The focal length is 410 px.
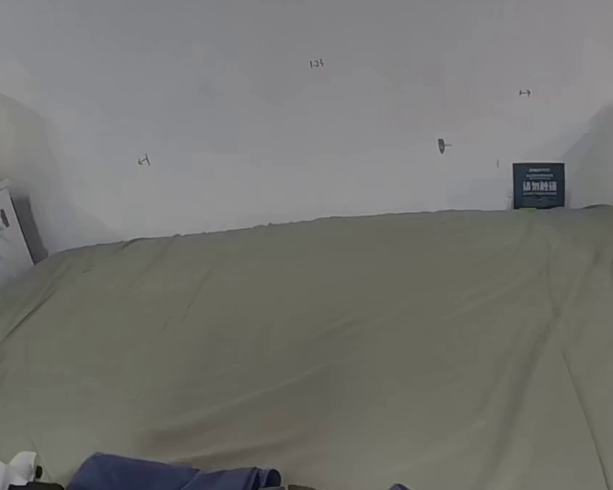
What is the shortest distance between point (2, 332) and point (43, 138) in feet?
3.110

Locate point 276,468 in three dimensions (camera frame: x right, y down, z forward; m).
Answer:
(-0.028, 0.219, 0.362)

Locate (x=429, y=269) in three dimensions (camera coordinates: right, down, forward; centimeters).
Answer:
(23.6, 4.2, 76.6)

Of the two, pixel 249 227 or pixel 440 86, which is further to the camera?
pixel 249 227

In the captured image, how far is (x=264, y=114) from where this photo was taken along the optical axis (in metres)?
1.257

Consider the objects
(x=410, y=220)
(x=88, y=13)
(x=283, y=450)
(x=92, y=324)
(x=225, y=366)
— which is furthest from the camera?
(x=88, y=13)

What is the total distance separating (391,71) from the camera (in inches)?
45.40

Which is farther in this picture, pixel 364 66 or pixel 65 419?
pixel 364 66

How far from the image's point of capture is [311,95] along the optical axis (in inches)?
47.91

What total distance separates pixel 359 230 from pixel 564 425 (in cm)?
75.9

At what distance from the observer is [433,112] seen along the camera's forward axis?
1170 millimetres

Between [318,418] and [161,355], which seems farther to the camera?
[161,355]

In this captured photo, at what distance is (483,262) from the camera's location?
75.8 centimetres

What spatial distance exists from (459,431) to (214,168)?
1.157 meters

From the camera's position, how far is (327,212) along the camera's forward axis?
1318mm

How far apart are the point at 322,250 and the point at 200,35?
82.4 centimetres

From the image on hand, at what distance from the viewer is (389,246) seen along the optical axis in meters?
0.918

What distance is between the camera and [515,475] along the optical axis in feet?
1.008

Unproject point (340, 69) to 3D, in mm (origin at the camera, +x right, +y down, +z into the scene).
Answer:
(105, -532, 1177)

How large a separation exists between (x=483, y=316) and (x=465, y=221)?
519mm

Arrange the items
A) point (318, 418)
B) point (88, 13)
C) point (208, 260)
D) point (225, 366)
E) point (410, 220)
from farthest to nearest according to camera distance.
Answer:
point (88, 13)
point (410, 220)
point (208, 260)
point (225, 366)
point (318, 418)

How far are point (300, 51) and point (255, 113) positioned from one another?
237 millimetres

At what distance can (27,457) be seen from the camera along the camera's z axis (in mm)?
304
